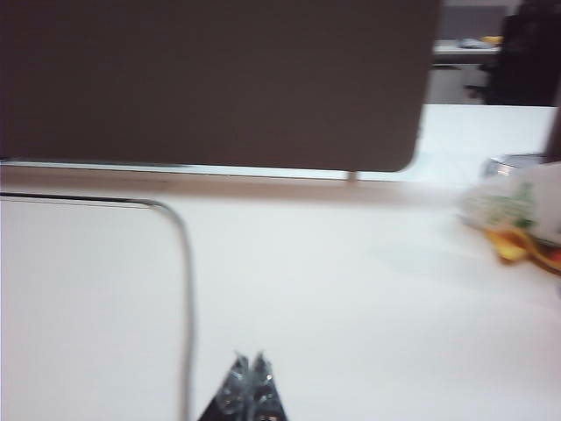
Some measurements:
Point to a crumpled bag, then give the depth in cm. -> (517, 211), 46 cm
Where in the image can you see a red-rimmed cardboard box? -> Can't see any red-rimmed cardboard box
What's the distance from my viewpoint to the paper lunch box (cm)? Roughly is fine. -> Paper lunch box not visible
